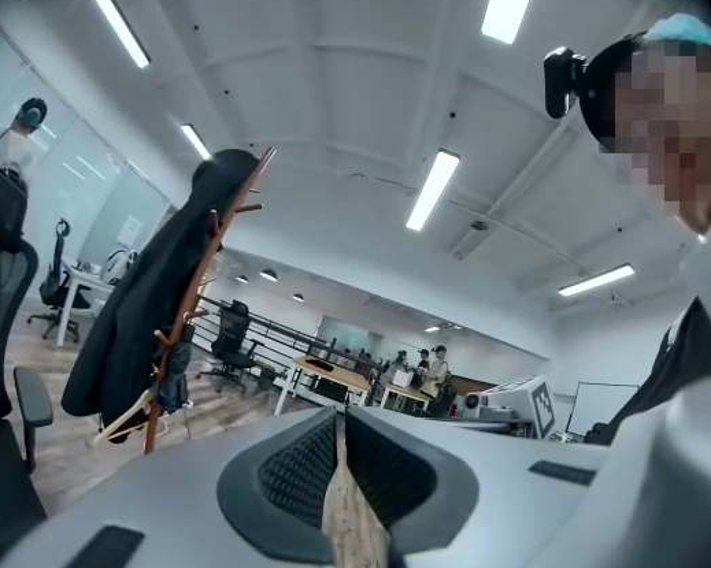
Which is closer: pixel (339, 320), pixel (399, 130)? Tell me briefly.
Pixel (399, 130), I think.

Estimate depth: pixel (528, 266). (Unit: feet) Tell me briefly.
Maybe 10.9 feet.

I'm checking: pixel (326, 374) further than 16 feet from the camera? (yes/no)
No

Estimate, in the real 3D scene, the distance from pixel (273, 186) to pixel (528, 266). (Unit: feet) Tell me briefly.
They're about 17.1 feet apart.

